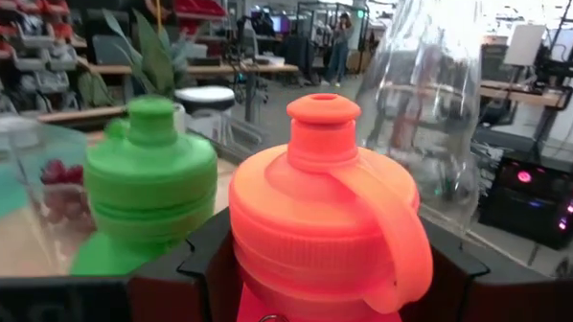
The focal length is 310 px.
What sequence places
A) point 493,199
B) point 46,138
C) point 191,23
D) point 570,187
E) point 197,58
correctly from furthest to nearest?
point 191,23
point 197,58
point 493,199
point 570,187
point 46,138

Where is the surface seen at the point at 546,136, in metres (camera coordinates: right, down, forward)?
(1.642, -0.154, 1.968)

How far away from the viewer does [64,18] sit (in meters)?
1.76

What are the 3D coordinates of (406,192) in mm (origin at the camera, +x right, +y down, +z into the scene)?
(28, 7, 73)

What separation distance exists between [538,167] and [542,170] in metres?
0.03

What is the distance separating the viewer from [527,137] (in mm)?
2001

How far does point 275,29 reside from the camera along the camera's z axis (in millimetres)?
4740

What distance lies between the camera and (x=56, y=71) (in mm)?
1779

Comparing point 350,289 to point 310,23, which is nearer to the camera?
point 350,289

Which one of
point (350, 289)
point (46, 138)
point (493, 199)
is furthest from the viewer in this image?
point (493, 199)

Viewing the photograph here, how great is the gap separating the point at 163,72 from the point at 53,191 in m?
0.30

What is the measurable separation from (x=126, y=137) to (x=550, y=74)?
2.55 meters

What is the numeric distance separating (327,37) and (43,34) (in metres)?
3.96

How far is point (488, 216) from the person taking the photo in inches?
77.30

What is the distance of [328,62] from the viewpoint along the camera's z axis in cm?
494.9

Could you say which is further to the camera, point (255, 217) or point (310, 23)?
point (310, 23)

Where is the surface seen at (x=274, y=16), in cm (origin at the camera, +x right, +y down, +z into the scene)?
(-18.6, -221.3, 472.5)

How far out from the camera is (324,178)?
7.0cm

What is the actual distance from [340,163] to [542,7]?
4655mm

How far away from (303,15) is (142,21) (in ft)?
15.60

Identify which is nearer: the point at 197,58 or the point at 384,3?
the point at 197,58

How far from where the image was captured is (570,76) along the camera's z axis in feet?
6.30

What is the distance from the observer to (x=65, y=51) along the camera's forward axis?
1.79 m
